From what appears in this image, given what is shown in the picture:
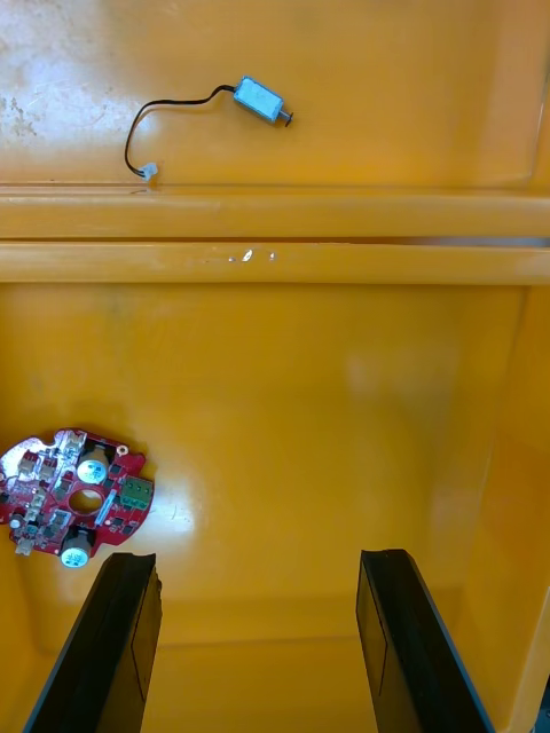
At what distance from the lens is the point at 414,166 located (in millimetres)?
221

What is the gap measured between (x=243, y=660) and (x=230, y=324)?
244 millimetres

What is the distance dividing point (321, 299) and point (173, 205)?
10.5 centimetres

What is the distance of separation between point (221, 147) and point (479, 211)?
120mm

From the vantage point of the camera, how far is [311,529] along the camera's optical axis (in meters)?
0.292

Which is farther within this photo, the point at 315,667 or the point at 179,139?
the point at 315,667

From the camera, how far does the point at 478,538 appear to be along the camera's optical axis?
297 millimetres

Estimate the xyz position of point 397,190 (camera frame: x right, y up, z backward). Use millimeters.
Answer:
(66, 81, -222)

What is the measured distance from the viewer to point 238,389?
0.255 meters

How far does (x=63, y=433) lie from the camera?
0.809 ft

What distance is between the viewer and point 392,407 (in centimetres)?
26.5

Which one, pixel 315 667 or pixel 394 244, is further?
pixel 315 667

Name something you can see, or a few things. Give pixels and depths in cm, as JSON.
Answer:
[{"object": "circuit board", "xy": [71, 514], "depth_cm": 26.4}]

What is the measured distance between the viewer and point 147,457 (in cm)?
26.6

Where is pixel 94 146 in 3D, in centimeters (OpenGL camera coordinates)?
(-8.0, 9.8, -21.0)

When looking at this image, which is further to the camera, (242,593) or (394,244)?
(242,593)

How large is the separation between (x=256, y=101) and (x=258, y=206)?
70mm

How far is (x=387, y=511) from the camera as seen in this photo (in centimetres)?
29.1
